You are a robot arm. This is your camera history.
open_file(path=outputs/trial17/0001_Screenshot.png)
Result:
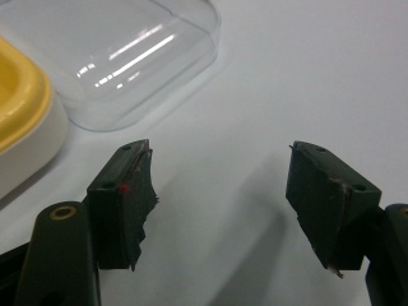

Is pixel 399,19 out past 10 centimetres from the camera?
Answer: Yes
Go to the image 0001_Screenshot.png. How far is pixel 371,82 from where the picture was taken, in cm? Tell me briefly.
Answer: About 18.8 centimetres.
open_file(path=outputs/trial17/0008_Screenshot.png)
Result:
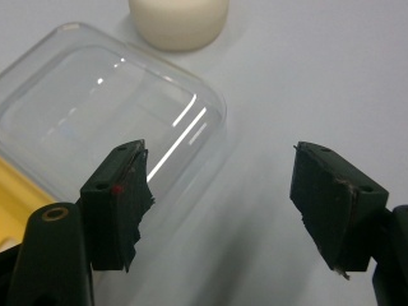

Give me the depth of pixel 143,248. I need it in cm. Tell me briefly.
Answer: Somewhere near 13.6 centimetres.
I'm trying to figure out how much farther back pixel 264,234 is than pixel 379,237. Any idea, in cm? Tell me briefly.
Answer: Roughly 6.5 centimetres farther from the camera.
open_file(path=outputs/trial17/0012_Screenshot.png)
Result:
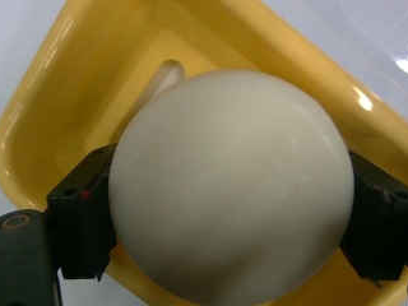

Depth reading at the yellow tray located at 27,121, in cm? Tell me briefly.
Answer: Maybe 8.6 centimetres.
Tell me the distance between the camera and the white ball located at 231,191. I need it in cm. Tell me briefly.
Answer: It's roughly 6.9 centimetres from the lens.
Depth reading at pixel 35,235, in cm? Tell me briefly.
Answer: Close to 5.9 centimetres.
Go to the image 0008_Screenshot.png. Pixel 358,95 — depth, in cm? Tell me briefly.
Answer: It's about 17.0 centimetres away.
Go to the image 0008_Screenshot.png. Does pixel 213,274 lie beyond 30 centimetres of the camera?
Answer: No
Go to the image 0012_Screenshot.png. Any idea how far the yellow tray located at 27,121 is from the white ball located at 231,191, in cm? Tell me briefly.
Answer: approx 6.8 centimetres
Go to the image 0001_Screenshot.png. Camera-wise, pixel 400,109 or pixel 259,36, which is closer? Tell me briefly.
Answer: Pixel 400,109, by the look of it.
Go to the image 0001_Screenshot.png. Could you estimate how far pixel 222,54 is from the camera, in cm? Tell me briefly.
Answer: Depth: 19.3 centimetres.
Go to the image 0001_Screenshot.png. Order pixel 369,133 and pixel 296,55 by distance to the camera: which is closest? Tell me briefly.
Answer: Pixel 369,133 is closest.
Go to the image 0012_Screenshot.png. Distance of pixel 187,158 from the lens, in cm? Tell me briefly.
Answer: 6.9 centimetres.
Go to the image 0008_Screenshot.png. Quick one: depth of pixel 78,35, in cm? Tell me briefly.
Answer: Its depth is about 20.8 centimetres.
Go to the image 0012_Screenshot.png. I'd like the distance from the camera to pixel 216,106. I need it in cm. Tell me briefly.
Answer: Pixel 216,106 sits about 6.9 centimetres away.
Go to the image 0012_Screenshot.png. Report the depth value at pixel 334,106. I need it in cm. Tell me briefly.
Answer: 7.0 centimetres or so.
